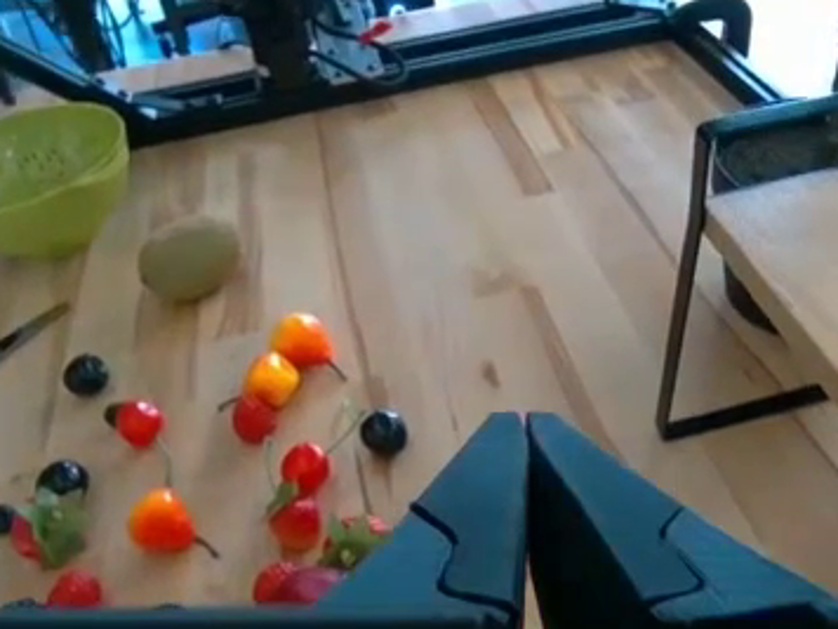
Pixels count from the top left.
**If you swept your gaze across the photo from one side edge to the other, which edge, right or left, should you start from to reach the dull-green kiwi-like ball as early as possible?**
left

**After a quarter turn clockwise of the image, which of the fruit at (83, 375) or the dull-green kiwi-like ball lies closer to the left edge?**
the fruit

